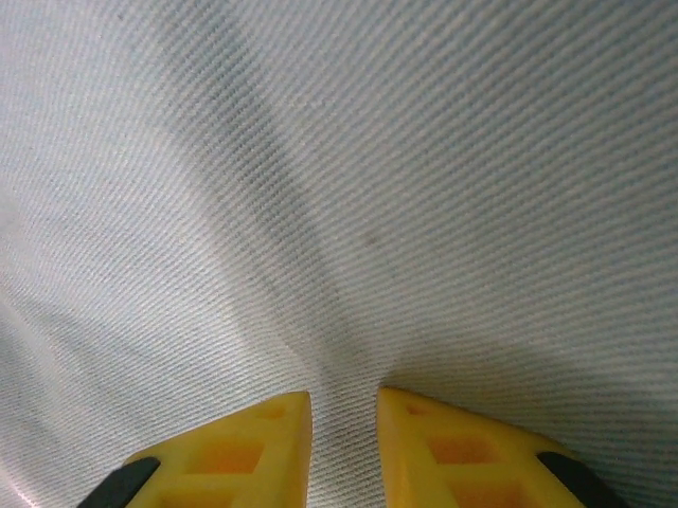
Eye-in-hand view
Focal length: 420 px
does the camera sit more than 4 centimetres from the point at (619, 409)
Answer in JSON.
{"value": true}
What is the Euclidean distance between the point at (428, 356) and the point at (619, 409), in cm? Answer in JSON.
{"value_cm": 3.2}
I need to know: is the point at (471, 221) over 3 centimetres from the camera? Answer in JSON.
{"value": true}
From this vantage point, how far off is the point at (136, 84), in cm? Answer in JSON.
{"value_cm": 8.3}
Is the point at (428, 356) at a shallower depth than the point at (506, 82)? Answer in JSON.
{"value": false}
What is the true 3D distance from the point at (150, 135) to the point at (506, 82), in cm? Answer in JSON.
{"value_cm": 6.9}
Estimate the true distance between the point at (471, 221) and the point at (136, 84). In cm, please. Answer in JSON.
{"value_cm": 7.1}
